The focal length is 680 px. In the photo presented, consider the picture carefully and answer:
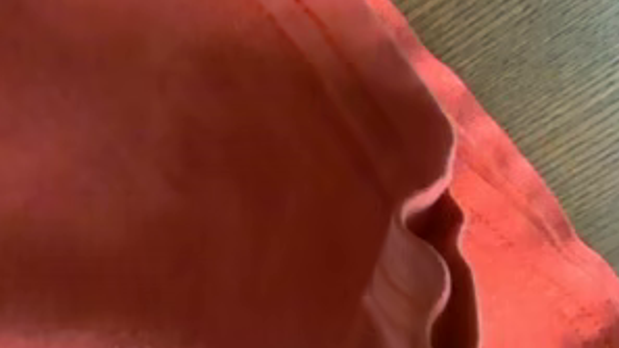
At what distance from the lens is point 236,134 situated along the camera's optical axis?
0.161 metres

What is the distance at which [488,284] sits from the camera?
0.601ft

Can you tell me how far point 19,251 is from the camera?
0.180 meters

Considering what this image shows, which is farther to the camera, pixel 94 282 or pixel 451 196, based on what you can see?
pixel 94 282

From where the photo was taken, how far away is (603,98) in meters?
0.156

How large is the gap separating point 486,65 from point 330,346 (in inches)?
3.30

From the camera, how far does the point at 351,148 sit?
0.159 m

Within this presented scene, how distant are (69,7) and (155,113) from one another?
0.028m

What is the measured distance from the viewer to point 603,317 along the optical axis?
0.185m

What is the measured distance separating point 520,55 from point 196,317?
10.5 centimetres

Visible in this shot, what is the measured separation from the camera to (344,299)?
175 millimetres

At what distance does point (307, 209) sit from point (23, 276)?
0.240ft

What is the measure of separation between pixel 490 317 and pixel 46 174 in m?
0.121

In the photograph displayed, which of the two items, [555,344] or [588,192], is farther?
[555,344]

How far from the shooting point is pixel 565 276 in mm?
179

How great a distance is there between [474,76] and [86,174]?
94 millimetres

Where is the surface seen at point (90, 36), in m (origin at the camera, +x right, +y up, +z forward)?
(-0.045, 0.029, 0.154)

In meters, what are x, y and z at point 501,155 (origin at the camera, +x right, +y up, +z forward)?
(0.048, 0.005, 0.165)

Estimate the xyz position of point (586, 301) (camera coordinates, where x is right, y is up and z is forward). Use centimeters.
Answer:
(7.9, -3.7, 18.3)

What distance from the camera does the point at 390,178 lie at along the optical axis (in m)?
0.159

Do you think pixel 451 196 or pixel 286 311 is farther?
pixel 286 311
